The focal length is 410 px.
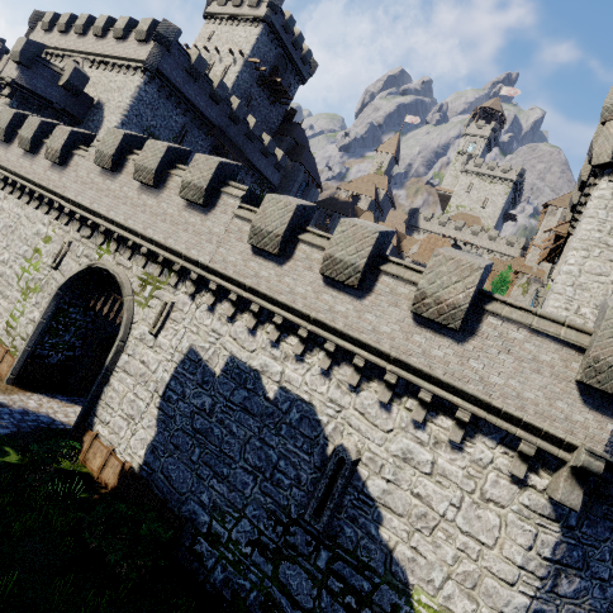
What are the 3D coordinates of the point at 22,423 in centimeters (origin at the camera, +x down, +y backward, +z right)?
(438, -1587, -1078)

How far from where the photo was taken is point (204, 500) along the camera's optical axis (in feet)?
43.2

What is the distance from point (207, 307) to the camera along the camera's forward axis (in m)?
14.8

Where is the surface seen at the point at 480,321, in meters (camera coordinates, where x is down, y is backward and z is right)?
(0.34, -10.45, 4.49)

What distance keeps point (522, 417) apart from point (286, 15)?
5113 cm

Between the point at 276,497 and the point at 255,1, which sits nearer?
the point at 276,497

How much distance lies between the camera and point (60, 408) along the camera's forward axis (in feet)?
60.0

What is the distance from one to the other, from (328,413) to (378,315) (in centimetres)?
321

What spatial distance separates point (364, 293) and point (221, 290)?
5.52 meters

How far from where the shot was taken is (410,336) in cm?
1110

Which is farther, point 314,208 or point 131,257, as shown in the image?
point 131,257

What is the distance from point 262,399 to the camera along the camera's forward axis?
1308cm

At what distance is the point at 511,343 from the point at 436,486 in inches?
160

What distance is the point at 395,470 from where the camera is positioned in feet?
36.3

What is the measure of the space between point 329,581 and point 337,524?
135 centimetres

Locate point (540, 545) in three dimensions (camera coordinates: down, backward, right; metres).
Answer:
(5.34, -9.58, 5.28)

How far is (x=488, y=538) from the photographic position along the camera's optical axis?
9.93 m

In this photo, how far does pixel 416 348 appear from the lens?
10973mm

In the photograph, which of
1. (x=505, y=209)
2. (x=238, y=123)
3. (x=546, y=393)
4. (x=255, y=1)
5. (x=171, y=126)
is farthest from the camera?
(x=505, y=209)

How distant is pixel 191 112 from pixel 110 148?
19.4 meters

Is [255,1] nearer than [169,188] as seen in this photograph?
No

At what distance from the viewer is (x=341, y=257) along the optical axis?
11873 millimetres

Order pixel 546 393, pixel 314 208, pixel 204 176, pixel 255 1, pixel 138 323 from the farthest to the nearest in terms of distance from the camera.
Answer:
1. pixel 255 1
2. pixel 138 323
3. pixel 204 176
4. pixel 314 208
5. pixel 546 393
